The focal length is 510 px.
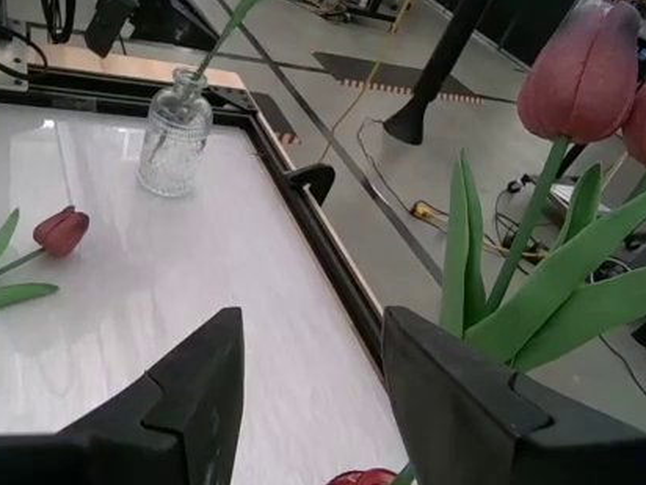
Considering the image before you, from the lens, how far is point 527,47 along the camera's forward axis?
17.309ft

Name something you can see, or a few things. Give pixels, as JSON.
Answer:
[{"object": "clear glass vase", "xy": [174, 137]}]

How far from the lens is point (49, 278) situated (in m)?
0.40

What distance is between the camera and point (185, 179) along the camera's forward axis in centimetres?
54.4

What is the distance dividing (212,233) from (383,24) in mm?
4966

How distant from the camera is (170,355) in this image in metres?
0.08

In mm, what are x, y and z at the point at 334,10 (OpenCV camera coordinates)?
(91, -2016, 4416)

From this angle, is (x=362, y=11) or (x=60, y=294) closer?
(x=60, y=294)

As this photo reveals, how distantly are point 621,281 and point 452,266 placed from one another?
0.06 metres

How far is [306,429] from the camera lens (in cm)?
39.8

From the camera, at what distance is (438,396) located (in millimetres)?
79

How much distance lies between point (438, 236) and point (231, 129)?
1.86 m

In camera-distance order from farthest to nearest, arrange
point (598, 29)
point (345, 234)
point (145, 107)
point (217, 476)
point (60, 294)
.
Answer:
point (345, 234) > point (145, 107) > point (60, 294) > point (598, 29) > point (217, 476)

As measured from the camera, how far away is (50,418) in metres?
0.32

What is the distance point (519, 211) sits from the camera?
117.62 inches

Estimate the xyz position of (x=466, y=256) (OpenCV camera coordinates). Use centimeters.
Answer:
(5.4, 0.5, 20.1)

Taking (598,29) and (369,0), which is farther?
(369,0)

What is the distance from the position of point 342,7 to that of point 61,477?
4854mm
